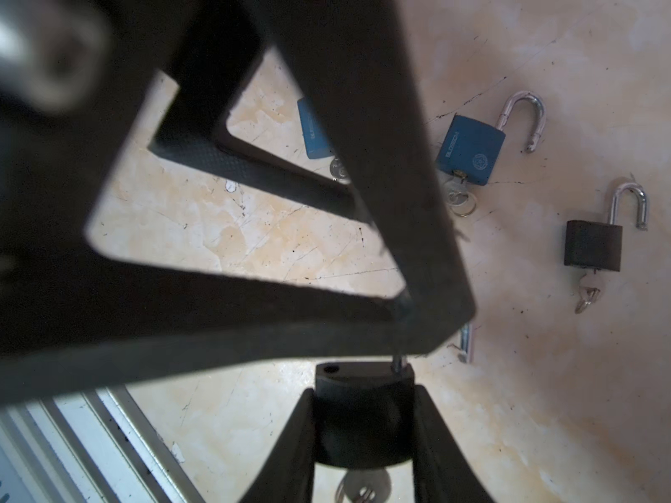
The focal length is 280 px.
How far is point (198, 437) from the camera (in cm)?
20.4
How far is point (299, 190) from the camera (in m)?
0.100
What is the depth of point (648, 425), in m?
0.180
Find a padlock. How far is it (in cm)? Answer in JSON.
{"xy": [592, 238], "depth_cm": 18.1}
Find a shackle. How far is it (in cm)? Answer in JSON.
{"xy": [525, 95], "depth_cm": 20.2}
